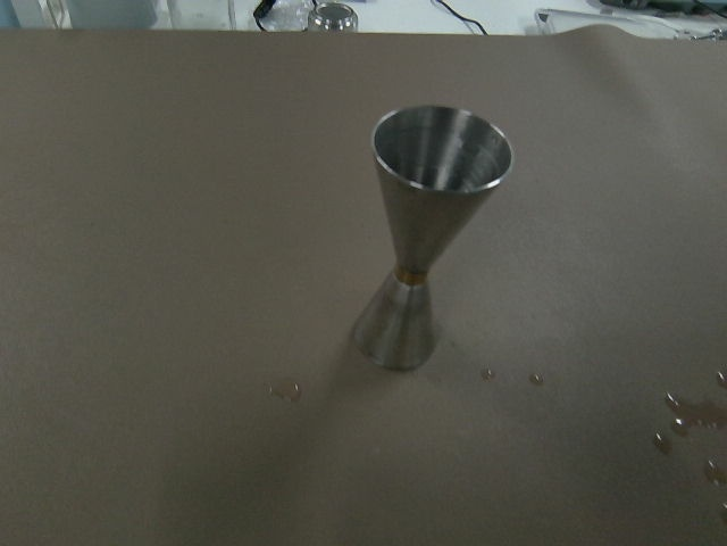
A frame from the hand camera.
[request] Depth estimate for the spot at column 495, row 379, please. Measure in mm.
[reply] 252 millimetres
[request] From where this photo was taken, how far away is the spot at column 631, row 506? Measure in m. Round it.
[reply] 0.22 metres
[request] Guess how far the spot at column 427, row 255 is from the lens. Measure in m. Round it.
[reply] 0.20 metres
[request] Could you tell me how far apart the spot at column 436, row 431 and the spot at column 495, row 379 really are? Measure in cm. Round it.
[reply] 4 centimetres
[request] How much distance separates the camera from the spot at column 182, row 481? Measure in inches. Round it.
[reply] 8 inches
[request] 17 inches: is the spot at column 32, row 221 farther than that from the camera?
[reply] no
